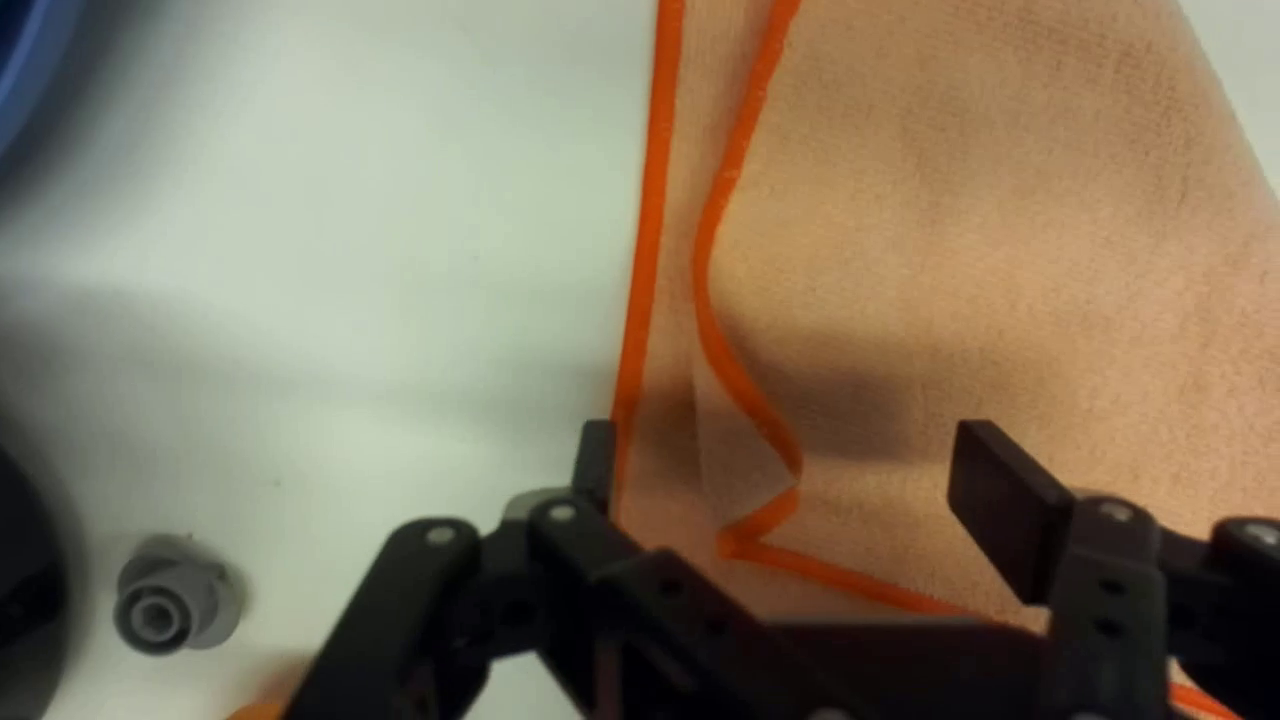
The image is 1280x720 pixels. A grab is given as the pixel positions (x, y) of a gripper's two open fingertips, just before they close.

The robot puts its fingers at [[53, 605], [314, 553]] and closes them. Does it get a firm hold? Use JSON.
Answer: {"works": true}

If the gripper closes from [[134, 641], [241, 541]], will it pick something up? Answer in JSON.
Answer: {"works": true}

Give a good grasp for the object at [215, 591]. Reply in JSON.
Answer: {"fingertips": [[90, 528], [280, 655]]}

